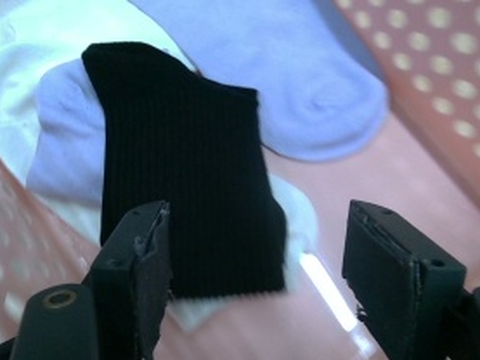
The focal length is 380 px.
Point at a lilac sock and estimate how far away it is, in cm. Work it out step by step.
Position in the image: (64, 172)
Endpoints: (63, 198), (76, 58)
Size in the image = sqrt((76 - 63)**2 + (198 - 58)**2) = 141 px
Actual size ~ 7.4 cm
Depth = focal length * actual size / size in the image = 380 * 7.4 / 141 = 19.9 cm
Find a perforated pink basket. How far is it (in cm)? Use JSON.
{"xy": [477, 161], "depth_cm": 18.5}
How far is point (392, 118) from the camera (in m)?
0.204
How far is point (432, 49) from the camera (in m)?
0.170
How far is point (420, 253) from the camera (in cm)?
7.3
